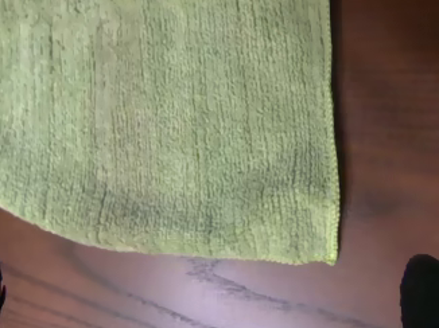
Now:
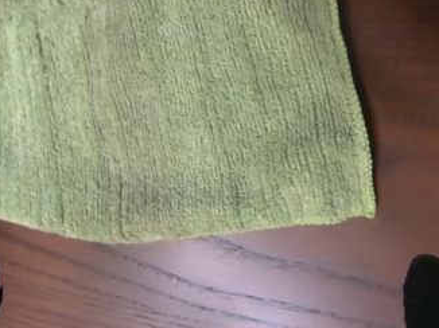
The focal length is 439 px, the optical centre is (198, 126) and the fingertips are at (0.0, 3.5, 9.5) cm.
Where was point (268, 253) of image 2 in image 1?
[271, 294]
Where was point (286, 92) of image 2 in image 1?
[272, 135]
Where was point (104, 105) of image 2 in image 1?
[103, 115]
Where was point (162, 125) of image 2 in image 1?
[153, 145]
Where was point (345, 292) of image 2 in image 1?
out of view
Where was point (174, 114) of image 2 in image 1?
[166, 137]
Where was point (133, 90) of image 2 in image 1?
[132, 107]
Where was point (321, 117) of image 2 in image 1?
[299, 165]
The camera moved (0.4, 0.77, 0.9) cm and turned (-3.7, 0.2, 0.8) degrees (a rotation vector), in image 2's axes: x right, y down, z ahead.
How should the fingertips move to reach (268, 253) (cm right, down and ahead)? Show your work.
Same point in image 1: (271, 294)
Lens distortion: small
Without the rotation = (271, 294) rotated by (3.7, -0.2, -0.8) degrees = (270, 261)
Parallax in y = 261 - 253 = 8 px, too small to triangulate
Depth by eye: about 21.8 cm
Right of the camera = (x - centre x) * depth / focal length = (268 - 198) * 21.8 / 439 = 3.5 cm
Down from the camera = (y - centre y) * depth / focal length = (253 - 126) * 21.8 / 439 = 6.3 cm
Offset = (right, down, depth) - fingertips = (3.5, 6.3, 21.8) - (0.0, 3.5, 9.5) = (3.5, 2.8, 12.3) cm
Between the fingers? no
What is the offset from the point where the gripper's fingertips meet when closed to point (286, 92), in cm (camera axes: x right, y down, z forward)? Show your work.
Same point in image 1: (272, 135)
Lens distortion: too large to triangulate
Depth by eye: about 21.2 cm
Right of the camera = (x - centre x) * depth / focal length = (286 - 198) * 21.2 / 439 = 4.2 cm
Down from the camera = (y - centre y) * depth / focal length = (92 - 126) * 21.2 / 439 = -1.6 cm
Offset = (right, down, depth) - fingertips = (4.2, -1.6, 21.2) - (0.0, 3.5, 9.5) = (4.2, -5.1, 11.7) cm
Between the fingers? no
